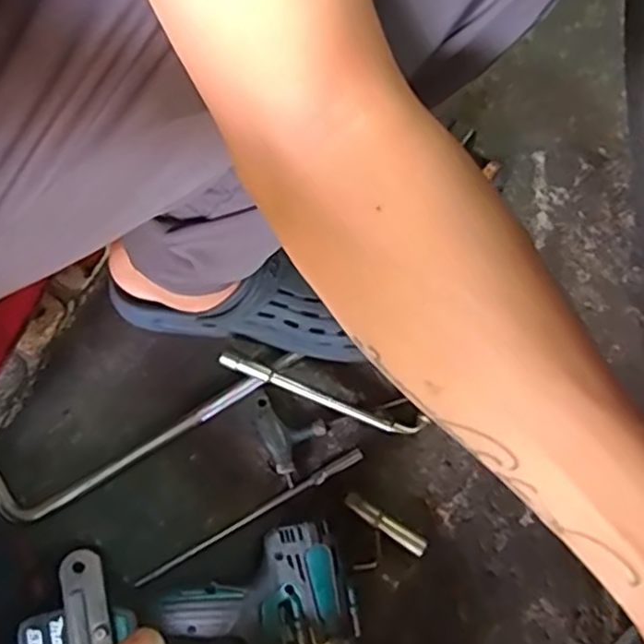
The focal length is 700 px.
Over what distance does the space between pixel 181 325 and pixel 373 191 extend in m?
0.377

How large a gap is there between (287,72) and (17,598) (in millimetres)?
474

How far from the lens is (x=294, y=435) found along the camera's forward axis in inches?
23.67

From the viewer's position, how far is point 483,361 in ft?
0.880

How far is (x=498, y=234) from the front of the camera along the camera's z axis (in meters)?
0.270

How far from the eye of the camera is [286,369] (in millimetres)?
621

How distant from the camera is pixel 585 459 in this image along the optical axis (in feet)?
0.854

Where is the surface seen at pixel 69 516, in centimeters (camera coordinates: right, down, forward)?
(-21.5, 16.6, 59.2)

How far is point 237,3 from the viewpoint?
9.18 inches

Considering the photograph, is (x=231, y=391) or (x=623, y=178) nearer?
(x=231, y=391)

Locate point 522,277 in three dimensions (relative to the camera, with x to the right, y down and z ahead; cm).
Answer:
(7.7, -1.7, 26.9)

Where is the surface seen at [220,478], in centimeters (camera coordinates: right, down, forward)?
(-8.7, 13.5, 60.1)

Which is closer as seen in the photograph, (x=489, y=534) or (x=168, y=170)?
(x=168, y=170)

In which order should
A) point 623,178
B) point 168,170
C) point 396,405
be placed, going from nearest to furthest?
1. point 168,170
2. point 396,405
3. point 623,178

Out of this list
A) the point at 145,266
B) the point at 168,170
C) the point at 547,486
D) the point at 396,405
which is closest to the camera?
the point at 547,486

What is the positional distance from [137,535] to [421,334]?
40.2 cm

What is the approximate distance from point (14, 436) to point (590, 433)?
515 millimetres

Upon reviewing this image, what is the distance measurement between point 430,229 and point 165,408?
1.343 feet

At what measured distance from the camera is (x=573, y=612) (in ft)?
1.892

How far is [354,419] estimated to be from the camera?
61.2cm

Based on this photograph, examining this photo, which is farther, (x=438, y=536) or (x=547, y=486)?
(x=438, y=536)

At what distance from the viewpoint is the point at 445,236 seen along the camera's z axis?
26.8 centimetres

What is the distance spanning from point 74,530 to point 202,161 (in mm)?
354
